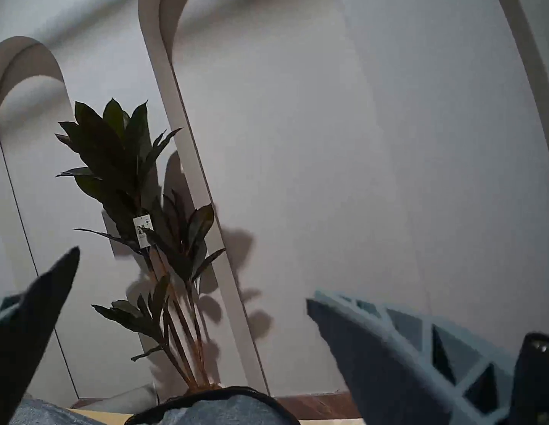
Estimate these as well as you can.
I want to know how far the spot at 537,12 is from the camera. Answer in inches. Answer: Roughly 52.1 in
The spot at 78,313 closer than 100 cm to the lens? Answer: No
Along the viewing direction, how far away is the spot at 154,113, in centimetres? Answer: Roughly 152.0 cm
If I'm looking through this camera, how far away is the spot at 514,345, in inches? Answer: Roughly 53.6 in
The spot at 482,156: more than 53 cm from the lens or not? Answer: Yes
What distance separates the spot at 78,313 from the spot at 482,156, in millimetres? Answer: Roughly 2139 mm
